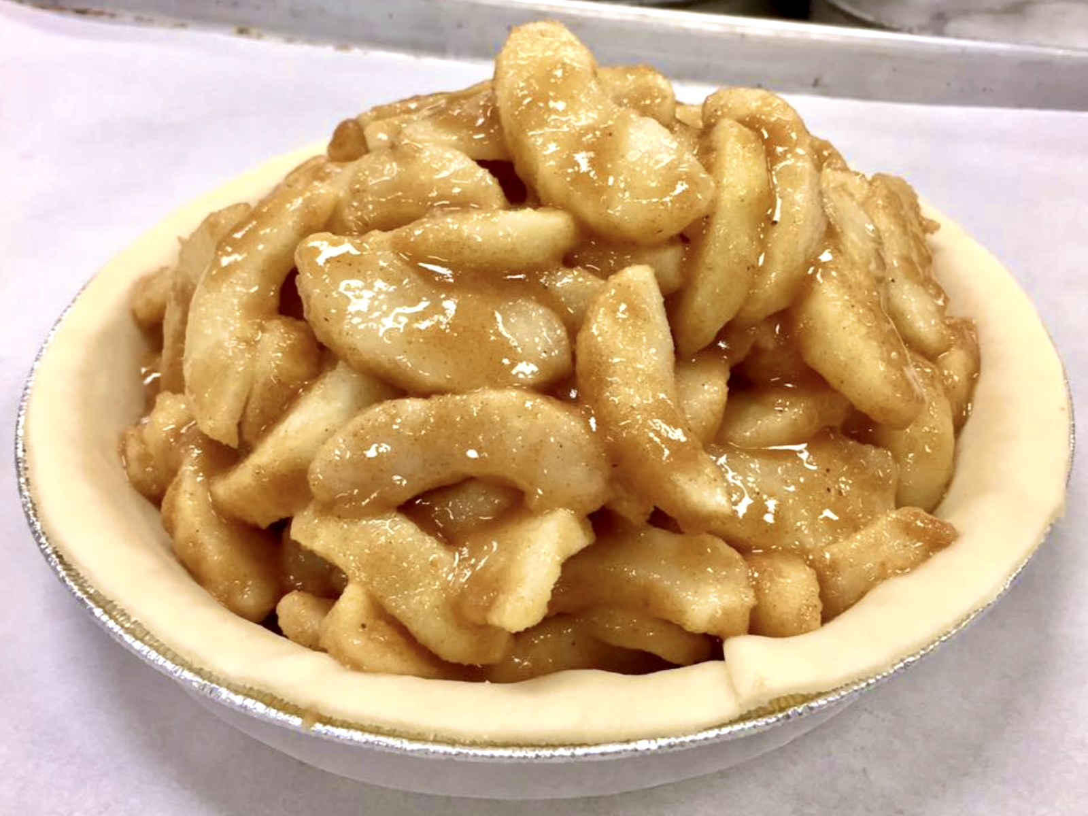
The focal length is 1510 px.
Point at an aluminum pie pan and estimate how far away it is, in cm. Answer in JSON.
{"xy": [427, 749], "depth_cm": 31.2}
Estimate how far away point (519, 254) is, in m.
0.344
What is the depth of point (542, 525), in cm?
32.5
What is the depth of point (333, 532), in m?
0.339
